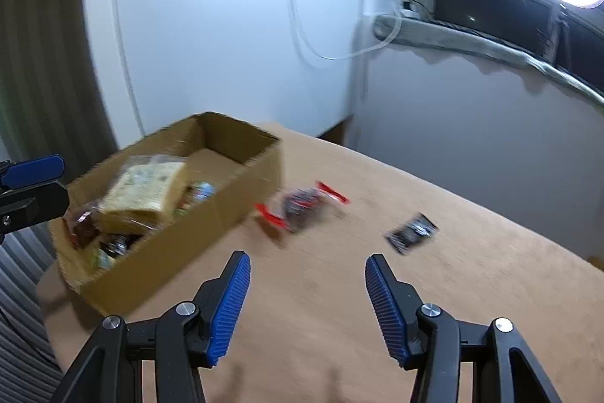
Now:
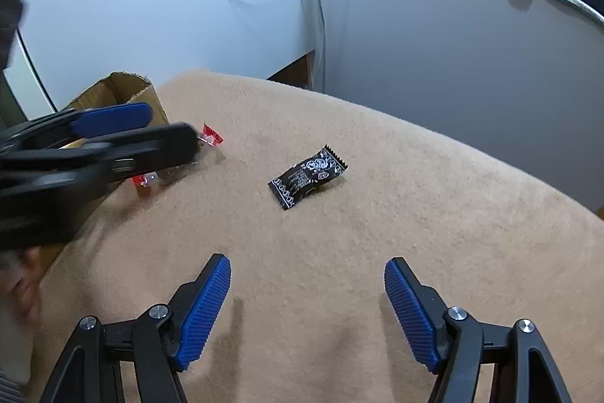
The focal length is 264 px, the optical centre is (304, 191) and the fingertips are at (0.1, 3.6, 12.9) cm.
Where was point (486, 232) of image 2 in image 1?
[486, 271]
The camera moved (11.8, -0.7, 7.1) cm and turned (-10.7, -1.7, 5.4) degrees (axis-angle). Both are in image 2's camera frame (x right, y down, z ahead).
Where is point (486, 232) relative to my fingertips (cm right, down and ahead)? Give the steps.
In image 1: (486, 271)
Lens distortion: too large to triangulate
Estimated depth ≈ 14.5 cm
Right of the camera ≈ 12.2 cm
Down from the camera ≈ 2.7 cm
Offset = (right, down, depth) - fingertips = (12.2, 2.7, 14.5) - (0.1, 3.6, 12.9) = (12.1, -0.9, 1.6) cm
Between the fingers? no
